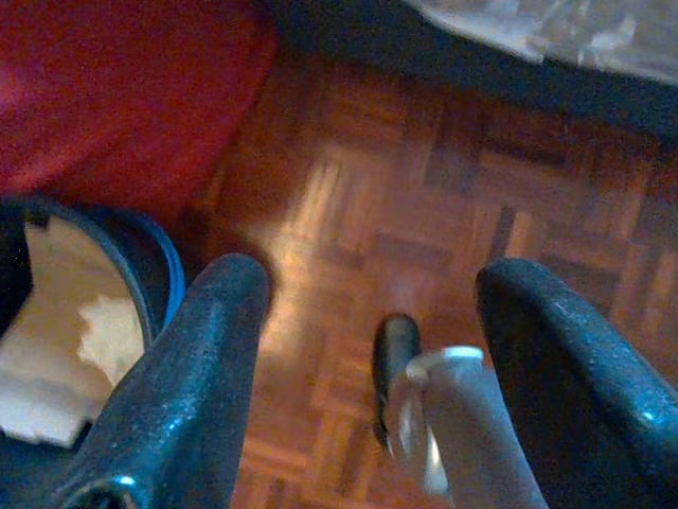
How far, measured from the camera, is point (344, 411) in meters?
0.653

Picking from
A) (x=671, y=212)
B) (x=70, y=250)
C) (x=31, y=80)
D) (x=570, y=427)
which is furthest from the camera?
(x=671, y=212)

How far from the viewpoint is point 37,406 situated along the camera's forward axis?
1.581ft

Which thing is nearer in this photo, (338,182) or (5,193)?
(5,193)

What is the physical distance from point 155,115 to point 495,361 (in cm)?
46.9

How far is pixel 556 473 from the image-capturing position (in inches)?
2.78

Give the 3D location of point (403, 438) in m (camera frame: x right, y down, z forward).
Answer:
(0.054, 0.150, 0.361)

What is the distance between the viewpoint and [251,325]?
0.084 metres

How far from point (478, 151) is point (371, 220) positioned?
0.612 ft

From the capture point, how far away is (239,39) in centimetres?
52.3

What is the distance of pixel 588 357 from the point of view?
64 millimetres

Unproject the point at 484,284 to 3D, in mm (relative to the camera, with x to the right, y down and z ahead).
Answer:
(34, 6, 99)

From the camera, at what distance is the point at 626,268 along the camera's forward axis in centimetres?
61.9

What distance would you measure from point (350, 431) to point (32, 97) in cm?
56.4

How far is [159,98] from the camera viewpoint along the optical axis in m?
0.454

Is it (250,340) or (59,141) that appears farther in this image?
(59,141)

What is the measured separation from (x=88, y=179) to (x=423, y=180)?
1.406ft

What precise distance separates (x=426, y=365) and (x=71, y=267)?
403 millimetres

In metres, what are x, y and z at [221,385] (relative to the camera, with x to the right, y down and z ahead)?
(-0.018, 0.019, 0.064)

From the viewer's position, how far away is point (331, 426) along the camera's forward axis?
0.652 m

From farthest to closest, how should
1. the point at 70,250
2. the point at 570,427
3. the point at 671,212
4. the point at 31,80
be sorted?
the point at 671,212, the point at 70,250, the point at 31,80, the point at 570,427

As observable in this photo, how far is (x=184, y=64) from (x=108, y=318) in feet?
1.034

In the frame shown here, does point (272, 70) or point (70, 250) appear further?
point (272, 70)
